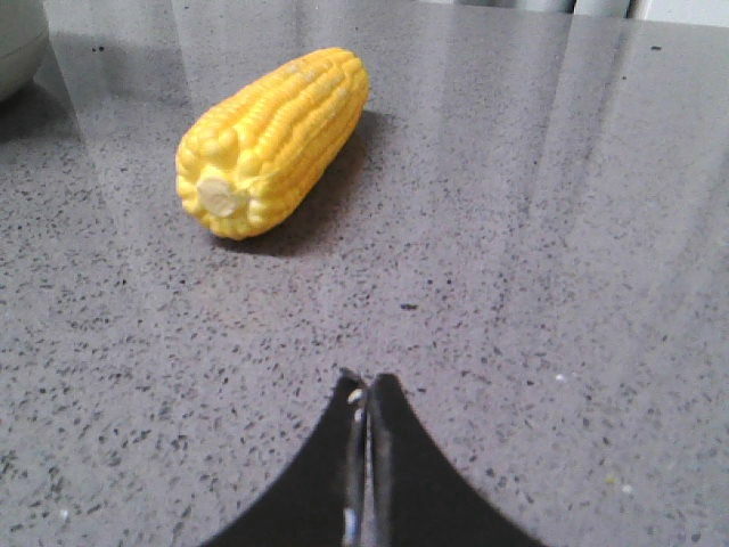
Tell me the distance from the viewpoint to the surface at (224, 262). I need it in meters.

0.22 meters from the camera.

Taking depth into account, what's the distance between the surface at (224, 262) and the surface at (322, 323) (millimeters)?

Just about 53 millimeters.

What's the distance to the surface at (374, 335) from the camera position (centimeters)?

19 centimeters.

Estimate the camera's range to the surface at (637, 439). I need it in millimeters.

About 164 millimeters.

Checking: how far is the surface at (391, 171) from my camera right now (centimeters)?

It's about 29 centimeters away.

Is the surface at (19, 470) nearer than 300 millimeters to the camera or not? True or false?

True

